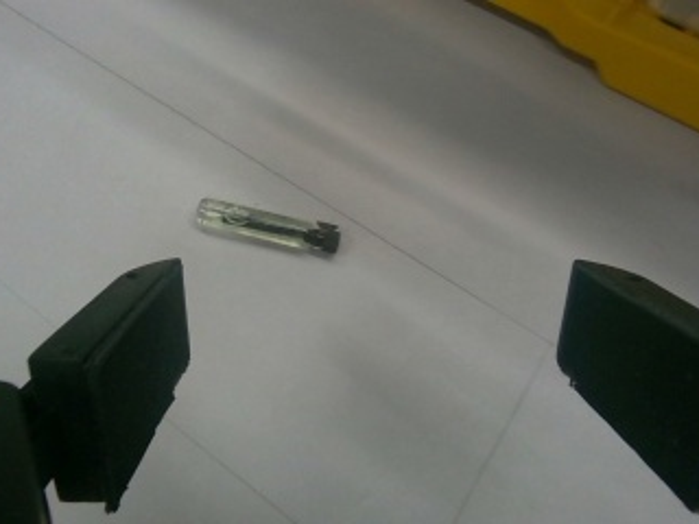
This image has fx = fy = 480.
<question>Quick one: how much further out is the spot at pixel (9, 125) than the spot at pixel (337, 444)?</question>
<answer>4 cm</answer>
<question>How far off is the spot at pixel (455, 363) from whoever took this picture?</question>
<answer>16 cm</answer>
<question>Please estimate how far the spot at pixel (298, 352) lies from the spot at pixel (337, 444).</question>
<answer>3 cm</answer>
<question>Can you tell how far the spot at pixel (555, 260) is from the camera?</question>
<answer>18 cm</answer>
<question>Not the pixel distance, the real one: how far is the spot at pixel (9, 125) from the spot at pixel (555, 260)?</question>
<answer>22 cm</answer>
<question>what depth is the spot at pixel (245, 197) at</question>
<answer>18 cm</answer>
